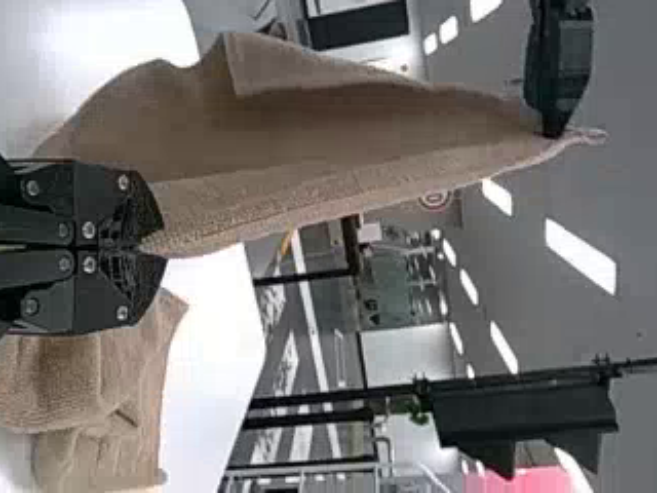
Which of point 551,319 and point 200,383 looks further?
point 551,319

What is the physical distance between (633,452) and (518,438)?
7.910 feet

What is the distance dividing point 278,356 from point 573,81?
383.5 centimetres

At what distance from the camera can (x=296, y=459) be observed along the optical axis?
13.765ft

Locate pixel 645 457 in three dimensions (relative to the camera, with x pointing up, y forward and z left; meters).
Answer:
(-1.560, 3.343, -2.345)

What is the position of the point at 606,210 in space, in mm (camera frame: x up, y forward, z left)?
(278, 3481, -2148)

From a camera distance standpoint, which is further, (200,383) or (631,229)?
(631,229)

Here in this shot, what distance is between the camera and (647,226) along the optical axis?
3011mm

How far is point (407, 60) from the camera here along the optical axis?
9.336m

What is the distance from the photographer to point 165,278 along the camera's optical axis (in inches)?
19.20

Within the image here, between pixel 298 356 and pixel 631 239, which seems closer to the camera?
pixel 631 239

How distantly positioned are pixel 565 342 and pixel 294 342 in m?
2.737

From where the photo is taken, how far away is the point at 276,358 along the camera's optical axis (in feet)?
12.763

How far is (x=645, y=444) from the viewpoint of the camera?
3.326m

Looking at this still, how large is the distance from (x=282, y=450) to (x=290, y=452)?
0.272 meters

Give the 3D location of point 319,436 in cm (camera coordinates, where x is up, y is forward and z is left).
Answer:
(-234.4, 549.2, 12.0)

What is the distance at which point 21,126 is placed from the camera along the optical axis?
1.035ft

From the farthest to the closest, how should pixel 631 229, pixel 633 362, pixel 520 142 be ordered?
pixel 631 229 > pixel 633 362 > pixel 520 142

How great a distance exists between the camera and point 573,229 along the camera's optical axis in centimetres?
406.0

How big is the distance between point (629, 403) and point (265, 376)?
9.236 ft

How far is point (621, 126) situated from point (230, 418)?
3556 mm

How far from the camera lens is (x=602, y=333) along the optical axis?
376.8 centimetres

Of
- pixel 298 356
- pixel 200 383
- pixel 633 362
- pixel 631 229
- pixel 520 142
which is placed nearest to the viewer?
pixel 520 142
